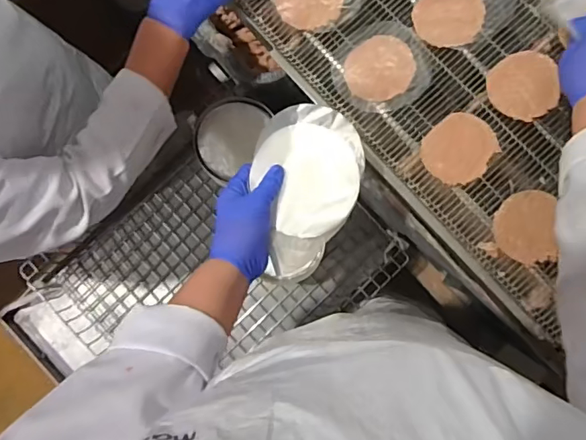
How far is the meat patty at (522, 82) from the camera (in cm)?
62.0
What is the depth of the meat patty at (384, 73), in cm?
63.8
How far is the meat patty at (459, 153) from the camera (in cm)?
62.0
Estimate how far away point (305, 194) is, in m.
0.54
